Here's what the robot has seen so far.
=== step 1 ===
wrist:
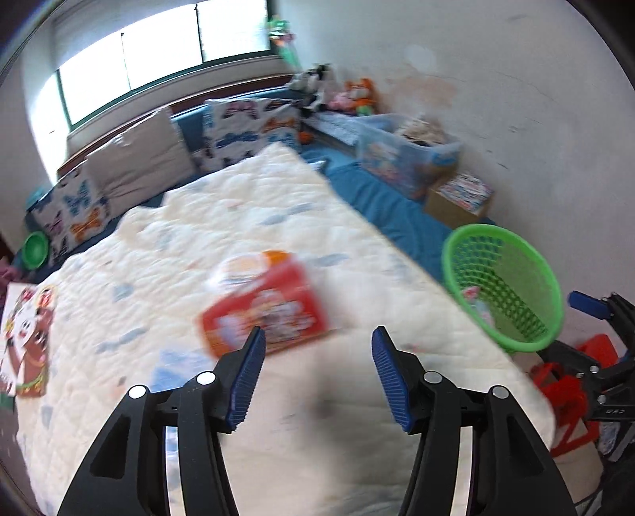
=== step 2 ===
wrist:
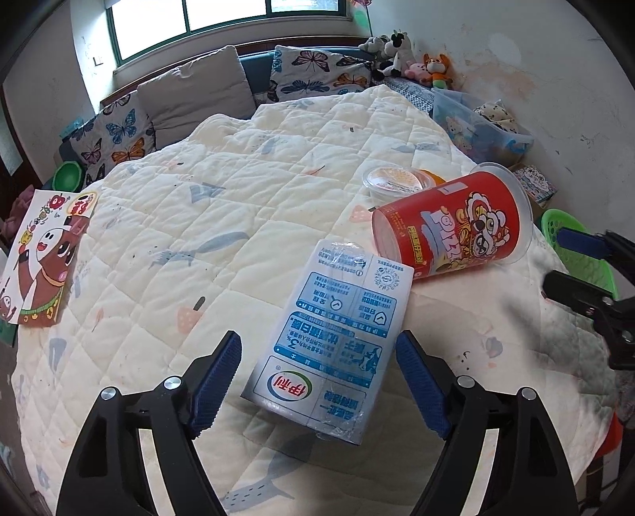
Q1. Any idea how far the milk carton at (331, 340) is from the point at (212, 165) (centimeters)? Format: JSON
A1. {"value_cm": 27.9}

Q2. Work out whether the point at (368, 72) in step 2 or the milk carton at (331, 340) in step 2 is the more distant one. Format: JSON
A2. {"value": "point at (368, 72) in step 2"}

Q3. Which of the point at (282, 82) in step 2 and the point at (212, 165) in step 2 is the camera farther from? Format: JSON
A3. {"value": "point at (282, 82) in step 2"}

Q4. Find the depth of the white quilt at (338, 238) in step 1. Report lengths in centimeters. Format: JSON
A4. {"value_cm": 33.0}

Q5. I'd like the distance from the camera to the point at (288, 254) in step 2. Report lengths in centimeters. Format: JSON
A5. {"value_cm": 20.1}

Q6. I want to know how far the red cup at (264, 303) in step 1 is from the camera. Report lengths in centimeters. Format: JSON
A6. {"value_cm": 18.7}

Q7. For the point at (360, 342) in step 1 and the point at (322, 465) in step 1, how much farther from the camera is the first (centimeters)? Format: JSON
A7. {"value_cm": 7.6}

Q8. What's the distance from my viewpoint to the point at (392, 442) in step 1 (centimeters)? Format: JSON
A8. {"value_cm": 16.7}

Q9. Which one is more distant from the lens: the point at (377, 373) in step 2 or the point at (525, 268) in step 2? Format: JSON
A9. {"value": "point at (525, 268) in step 2"}

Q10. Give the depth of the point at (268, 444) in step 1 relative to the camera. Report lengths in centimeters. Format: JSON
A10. {"value_cm": 17.0}

